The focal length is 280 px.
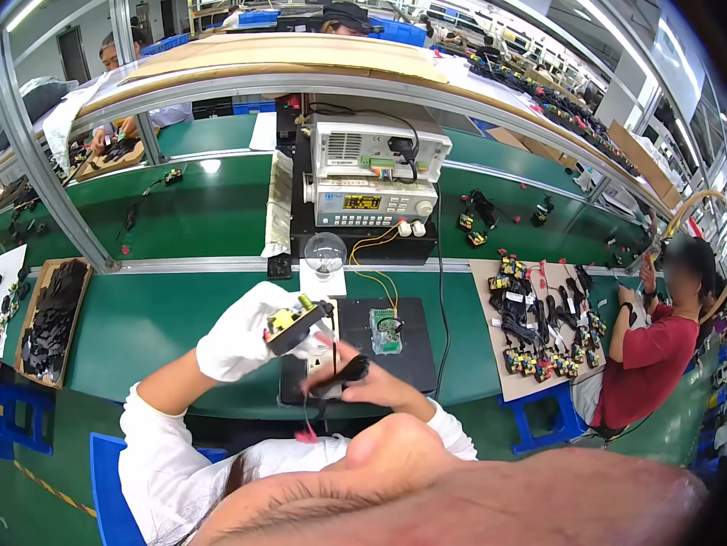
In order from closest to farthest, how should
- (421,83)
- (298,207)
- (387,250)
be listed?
(421,83) < (298,207) < (387,250)

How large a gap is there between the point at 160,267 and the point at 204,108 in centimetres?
284.6

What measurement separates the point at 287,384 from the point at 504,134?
1.974m

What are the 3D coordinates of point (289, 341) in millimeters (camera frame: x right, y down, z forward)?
(-60, 56, 217)

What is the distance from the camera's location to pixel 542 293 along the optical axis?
2.235 ft

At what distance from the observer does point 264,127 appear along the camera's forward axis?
836 mm

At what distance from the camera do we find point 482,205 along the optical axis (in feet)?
2.777

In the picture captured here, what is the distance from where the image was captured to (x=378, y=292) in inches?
21.47

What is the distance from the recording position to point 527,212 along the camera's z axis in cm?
90.4

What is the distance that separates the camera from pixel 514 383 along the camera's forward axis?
530 mm

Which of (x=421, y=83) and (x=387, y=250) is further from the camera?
(x=387, y=250)

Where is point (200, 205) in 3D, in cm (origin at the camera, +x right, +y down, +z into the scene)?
(-47.0, -20.2, 69.8)

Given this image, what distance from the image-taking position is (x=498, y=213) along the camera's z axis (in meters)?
0.841

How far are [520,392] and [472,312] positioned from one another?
8.71 inches

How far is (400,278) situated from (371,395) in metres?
0.305

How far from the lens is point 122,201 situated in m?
0.579

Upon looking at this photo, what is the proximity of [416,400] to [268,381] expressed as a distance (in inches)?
9.59

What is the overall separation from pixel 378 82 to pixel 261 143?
0.627 metres

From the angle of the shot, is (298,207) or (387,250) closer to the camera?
(298,207)

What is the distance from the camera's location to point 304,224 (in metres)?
0.508

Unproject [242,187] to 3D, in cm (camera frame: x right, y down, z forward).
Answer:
(-38.2, -28.0, 81.1)

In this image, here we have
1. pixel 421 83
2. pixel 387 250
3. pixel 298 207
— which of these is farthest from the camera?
pixel 387 250
